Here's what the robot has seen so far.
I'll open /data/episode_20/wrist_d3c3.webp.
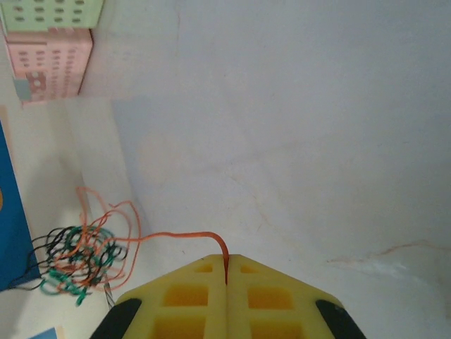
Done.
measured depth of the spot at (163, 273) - 28.3 cm
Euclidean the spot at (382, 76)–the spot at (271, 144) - 5.0 cm
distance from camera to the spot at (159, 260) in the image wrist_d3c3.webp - 28.4 cm
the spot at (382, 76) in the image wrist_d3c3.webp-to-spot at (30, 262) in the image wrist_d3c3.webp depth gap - 56.2 cm
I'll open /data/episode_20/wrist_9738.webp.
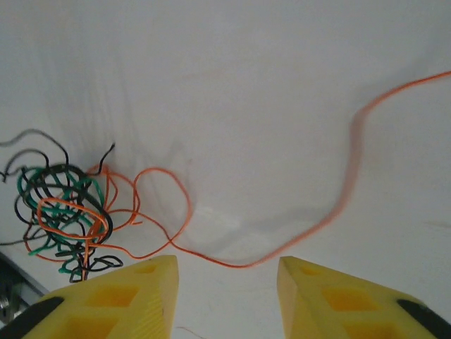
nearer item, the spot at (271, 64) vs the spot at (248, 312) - The spot at (271, 64)
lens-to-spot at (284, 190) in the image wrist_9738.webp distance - 16.7 cm
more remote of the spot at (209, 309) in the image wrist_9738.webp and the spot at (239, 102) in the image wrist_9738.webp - The spot at (209, 309) in the image wrist_9738.webp
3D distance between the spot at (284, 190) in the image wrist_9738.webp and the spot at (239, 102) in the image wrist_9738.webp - 6.1 cm
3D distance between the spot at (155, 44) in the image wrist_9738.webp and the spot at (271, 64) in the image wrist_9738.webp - 8.6 cm
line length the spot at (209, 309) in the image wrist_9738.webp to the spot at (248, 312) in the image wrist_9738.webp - 3.2 cm
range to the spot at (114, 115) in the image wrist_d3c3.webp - 31.0 cm
